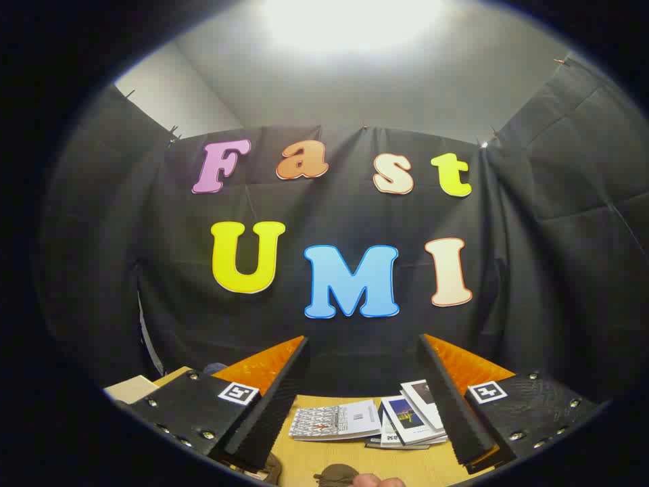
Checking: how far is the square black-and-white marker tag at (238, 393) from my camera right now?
approx. 6.6 cm
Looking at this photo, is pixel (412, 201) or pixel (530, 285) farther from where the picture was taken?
pixel (412, 201)
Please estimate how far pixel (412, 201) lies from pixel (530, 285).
approx. 62.5 cm
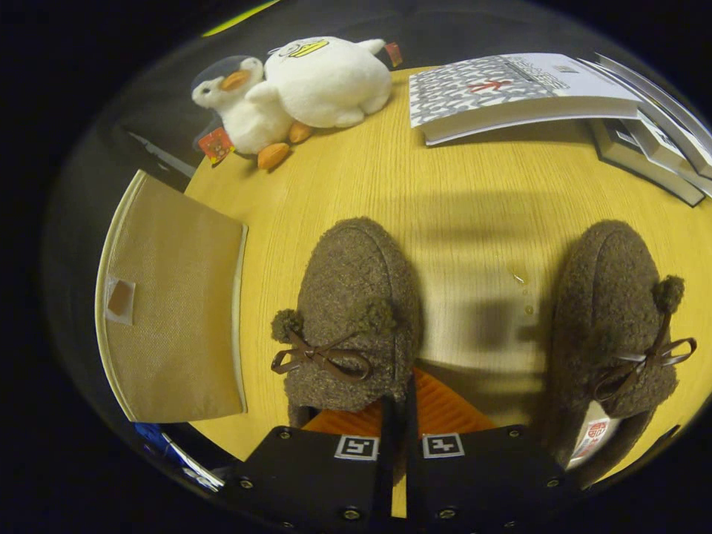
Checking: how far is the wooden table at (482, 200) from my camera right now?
approx. 17.7 cm
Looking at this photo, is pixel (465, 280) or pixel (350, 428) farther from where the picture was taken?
pixel (465, 280)
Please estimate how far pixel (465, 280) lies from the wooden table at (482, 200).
approx. 8.1 cm
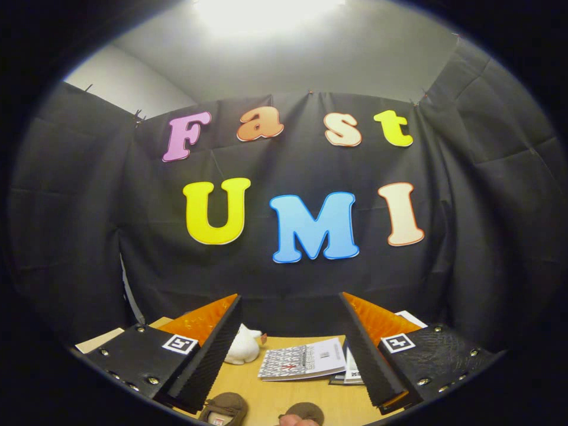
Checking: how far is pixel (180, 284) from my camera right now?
approx. 78.4 cm
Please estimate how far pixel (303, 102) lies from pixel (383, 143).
approx. 47.9 cm
